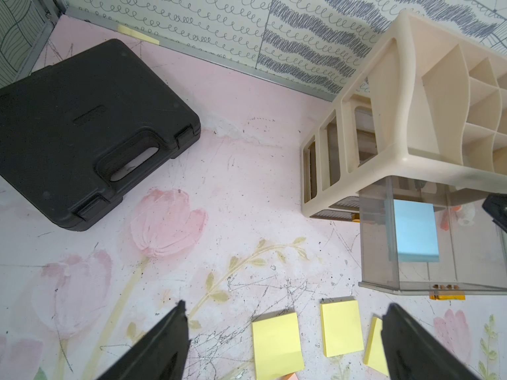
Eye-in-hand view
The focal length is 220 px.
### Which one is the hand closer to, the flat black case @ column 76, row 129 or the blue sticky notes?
The blue sticky notes

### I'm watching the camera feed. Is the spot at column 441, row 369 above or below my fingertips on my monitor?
Below

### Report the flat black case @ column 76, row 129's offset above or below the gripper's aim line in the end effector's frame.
Up: 2.4 cm

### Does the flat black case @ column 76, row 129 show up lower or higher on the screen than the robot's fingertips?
Higher

